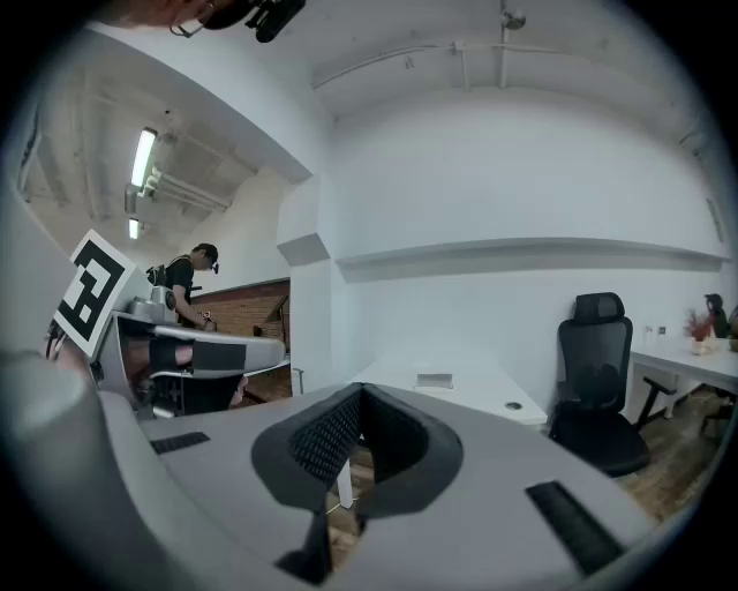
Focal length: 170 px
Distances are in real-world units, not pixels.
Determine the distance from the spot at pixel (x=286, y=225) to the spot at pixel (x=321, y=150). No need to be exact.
74 centimetres
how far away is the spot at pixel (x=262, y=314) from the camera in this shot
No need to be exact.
169 centimetres
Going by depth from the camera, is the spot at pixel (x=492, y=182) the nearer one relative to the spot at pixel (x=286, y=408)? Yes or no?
No
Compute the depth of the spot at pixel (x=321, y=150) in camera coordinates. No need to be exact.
121 centimetres
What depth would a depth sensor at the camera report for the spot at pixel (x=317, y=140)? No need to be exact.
116 centimetres
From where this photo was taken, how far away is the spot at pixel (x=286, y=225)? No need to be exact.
117 centimetres
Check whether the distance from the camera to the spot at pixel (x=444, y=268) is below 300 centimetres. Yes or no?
Yes
